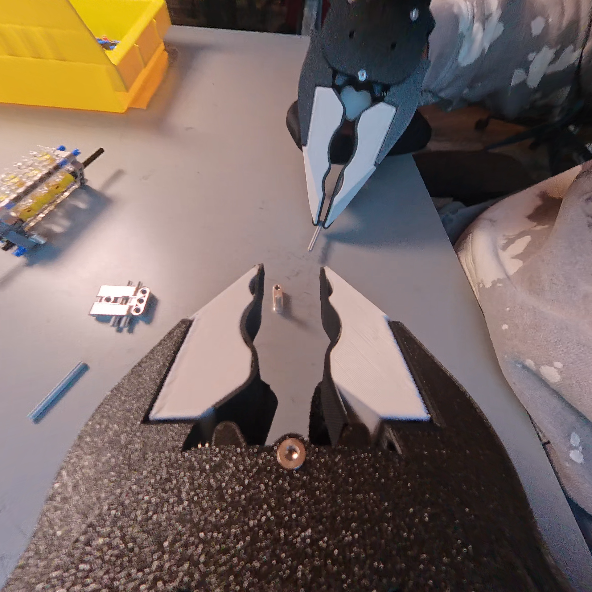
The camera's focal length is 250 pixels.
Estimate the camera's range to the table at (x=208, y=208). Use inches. 9.9 inches
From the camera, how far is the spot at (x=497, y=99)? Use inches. 11.2 inches
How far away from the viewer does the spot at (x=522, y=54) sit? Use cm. 24.9 centimeters
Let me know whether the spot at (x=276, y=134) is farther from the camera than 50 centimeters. No
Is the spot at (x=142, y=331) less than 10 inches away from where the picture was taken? Yes
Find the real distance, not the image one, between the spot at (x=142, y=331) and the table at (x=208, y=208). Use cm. 13.5 centimeters
